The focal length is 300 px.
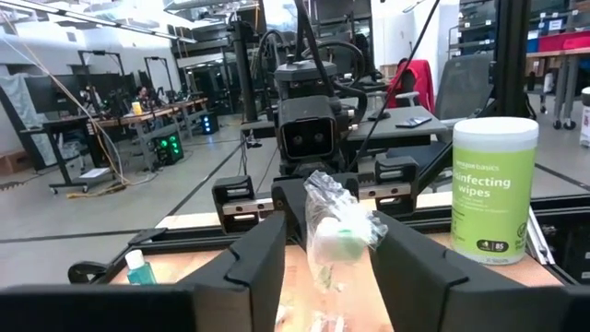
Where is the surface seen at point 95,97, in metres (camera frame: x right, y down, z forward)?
(-2.979, -1.056, 4.361)

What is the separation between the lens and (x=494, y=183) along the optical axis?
1.380ft

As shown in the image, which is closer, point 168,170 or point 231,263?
point 231,263

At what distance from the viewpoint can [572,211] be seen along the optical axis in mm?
539

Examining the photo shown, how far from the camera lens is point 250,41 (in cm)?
120.5

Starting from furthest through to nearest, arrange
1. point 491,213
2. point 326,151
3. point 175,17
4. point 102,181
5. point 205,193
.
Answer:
point 175,17 > point 102,181 > point 205,193 > point 491,213 > point 326,151

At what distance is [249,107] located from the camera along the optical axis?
126.3 cm

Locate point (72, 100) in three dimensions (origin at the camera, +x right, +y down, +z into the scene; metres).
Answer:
(-3.117, -0.953, 4.091)

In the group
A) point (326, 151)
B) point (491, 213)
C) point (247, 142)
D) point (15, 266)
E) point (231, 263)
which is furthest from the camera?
point (15, 266)

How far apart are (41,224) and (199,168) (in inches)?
77.77

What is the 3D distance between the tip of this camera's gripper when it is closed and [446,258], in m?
0.048

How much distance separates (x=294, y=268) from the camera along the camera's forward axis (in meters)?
0.518

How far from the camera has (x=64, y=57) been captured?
501.3 cm

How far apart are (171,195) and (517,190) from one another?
369.0 cm

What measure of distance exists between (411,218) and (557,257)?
272mm

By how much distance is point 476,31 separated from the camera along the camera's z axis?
5369 mm

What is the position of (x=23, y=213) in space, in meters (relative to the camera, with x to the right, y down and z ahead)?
(-3.343, 0.544, 3.606)

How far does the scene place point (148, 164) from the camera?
15.404 feet

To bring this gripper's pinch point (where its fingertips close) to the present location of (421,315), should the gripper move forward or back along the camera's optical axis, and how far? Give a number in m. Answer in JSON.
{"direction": "back", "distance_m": 0.041}

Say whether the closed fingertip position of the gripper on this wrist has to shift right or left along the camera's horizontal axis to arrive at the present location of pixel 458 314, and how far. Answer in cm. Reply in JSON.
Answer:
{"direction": "right", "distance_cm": 2.0}

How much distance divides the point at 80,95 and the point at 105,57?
4.415 ft

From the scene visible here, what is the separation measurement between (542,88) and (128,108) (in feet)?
21.654

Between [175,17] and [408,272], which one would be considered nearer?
[408,272]

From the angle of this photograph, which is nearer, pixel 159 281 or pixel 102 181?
pixel 159 281

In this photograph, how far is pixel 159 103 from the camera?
548.6 cm

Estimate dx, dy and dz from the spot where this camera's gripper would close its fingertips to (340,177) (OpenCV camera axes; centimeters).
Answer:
(2.6, -1.2, 14.4)

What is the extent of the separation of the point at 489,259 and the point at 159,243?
611mm
